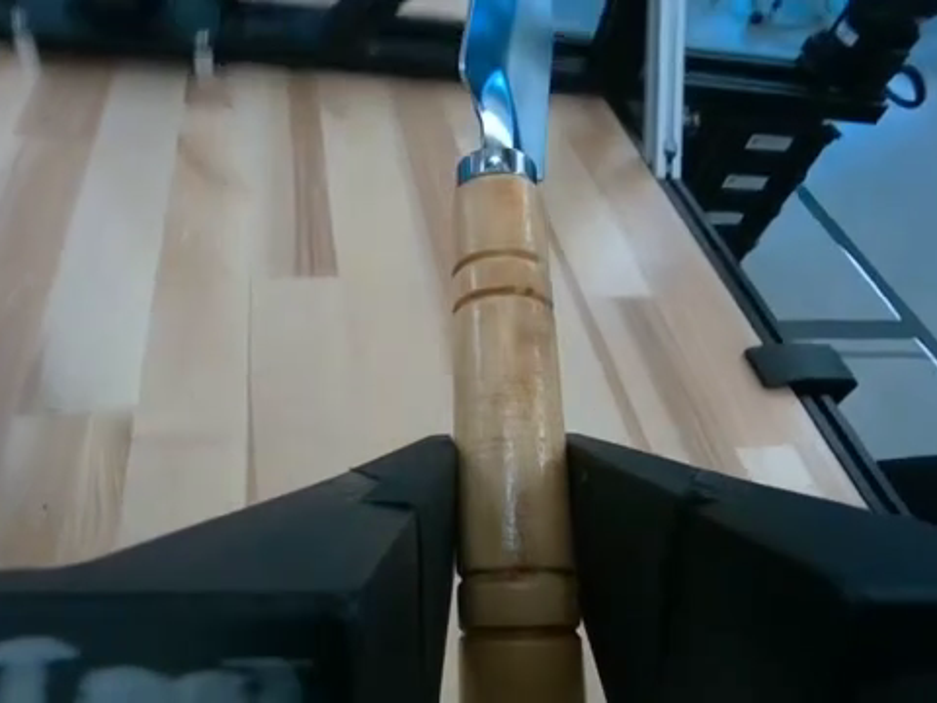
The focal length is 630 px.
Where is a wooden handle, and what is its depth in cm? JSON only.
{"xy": [514, 594], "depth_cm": 8.3}
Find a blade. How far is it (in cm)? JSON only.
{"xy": [506, 45], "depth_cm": 11.3}
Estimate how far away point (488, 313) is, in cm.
9.8
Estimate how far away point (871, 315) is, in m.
1.825
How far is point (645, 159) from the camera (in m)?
0.458
